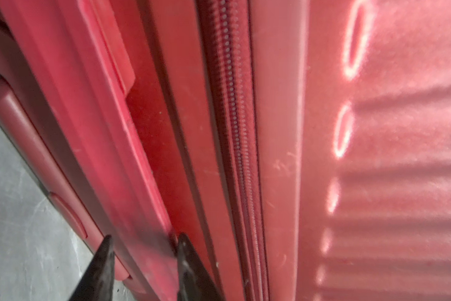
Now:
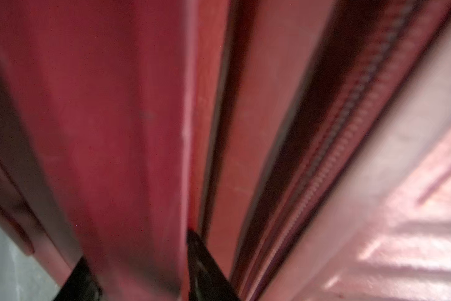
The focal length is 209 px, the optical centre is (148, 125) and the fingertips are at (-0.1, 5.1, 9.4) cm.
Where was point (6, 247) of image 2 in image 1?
[69, 240]
